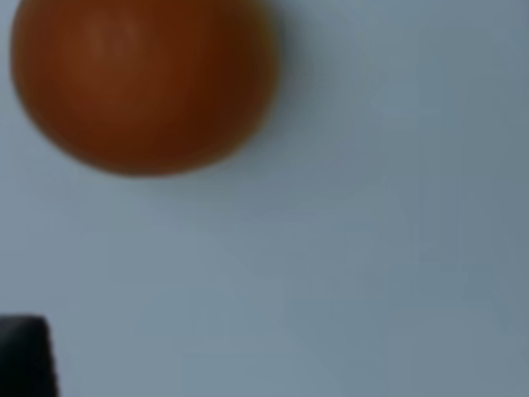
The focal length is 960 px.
Q: Along the gripper's axis, how far is the red-orange round fruit ahead of the jaws?
A: 0.11 m
Q: In the wrist view, how should the gripper be shifted to sit in line with the red-orange round fruit?
A: left 0.06 m, up 0.00 m
